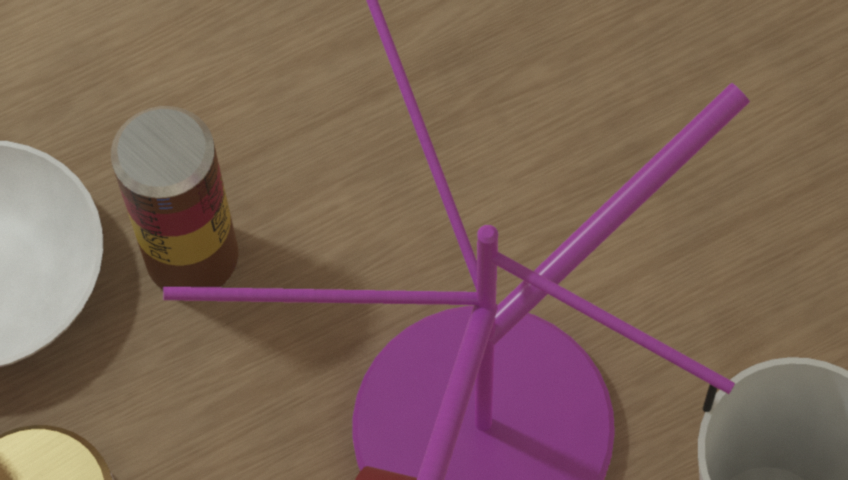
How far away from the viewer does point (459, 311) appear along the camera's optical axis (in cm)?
114.1

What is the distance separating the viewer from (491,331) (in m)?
0.989

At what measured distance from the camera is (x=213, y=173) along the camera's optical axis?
1062 mm

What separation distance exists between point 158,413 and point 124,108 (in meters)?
0.194

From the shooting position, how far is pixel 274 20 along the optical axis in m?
1.241

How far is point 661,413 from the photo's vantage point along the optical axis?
3.702ft

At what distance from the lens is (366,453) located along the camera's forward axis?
1.106 meters

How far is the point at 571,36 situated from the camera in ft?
4.043

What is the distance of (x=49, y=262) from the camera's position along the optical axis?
3.837 feet

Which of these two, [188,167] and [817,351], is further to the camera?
[817,351]

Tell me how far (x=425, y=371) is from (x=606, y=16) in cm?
25.8

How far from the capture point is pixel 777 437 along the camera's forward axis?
0.988 metres

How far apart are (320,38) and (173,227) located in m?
0.207

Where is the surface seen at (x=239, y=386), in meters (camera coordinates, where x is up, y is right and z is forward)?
(-0.081, -0.102, 1.139)

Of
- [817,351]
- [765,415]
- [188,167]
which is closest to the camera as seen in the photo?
[765,415]

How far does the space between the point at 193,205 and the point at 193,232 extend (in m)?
0.028

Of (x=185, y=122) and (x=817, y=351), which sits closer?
(x=185, y=122)

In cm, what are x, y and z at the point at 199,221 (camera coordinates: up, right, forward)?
(1.0, -11.8, 108.1)

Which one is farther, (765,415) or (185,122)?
(185,122)

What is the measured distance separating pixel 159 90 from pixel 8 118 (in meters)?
0.090

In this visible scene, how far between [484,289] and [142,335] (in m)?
0.282

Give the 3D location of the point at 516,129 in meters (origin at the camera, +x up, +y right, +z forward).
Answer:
(0.065, 0.054, 1.206)

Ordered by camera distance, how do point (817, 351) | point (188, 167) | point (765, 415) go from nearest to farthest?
point (765, 415)
point (188, 167)
point (817, 351)
